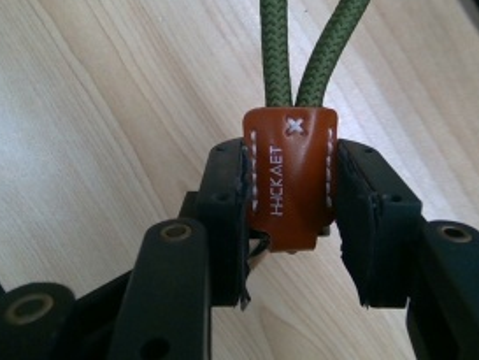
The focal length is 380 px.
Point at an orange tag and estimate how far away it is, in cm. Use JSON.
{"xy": [288, 132], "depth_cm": 9.3}
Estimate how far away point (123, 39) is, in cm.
19.0
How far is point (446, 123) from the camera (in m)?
0.197
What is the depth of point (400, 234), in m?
0.074
